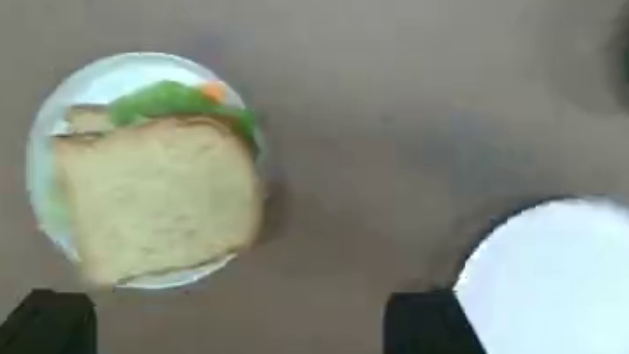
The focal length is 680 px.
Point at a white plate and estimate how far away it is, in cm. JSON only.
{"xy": [577, 293], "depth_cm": 52.2}
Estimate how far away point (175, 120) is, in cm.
47.2
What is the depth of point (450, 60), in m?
0.517
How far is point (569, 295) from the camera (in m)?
0.522
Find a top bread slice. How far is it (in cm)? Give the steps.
Position in the image: (162, 194)
Edges: (71, 214), (256, 171)
Size in pixels = √((256 − 71)² + (214 − 171)²) = 190 px
Real size ≈ 13.4 cm
Depth = focal length × real size ÷ size in pixels = 680 × 13.4 ÷ 190 = 48.0 cm
